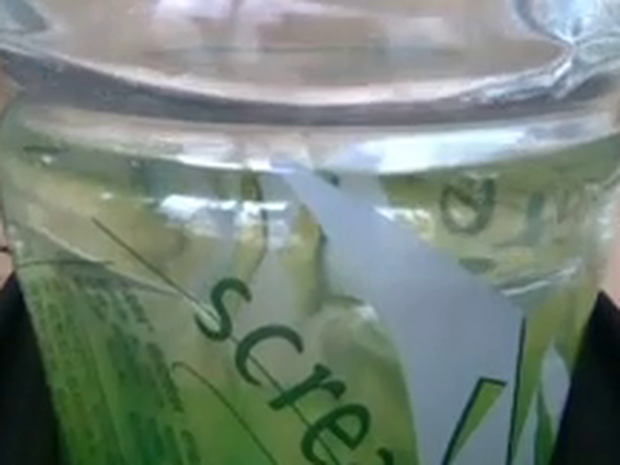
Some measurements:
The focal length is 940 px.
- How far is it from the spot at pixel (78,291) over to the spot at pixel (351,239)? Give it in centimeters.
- 2.5 centimeters
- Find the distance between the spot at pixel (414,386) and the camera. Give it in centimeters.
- 8.4 centimeters
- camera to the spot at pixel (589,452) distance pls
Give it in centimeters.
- 9.8 centimeters
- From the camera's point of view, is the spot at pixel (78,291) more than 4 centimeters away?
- Yes
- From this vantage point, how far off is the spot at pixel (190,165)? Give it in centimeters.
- 7.8 centimeters
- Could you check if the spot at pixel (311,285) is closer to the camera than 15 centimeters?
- Yes
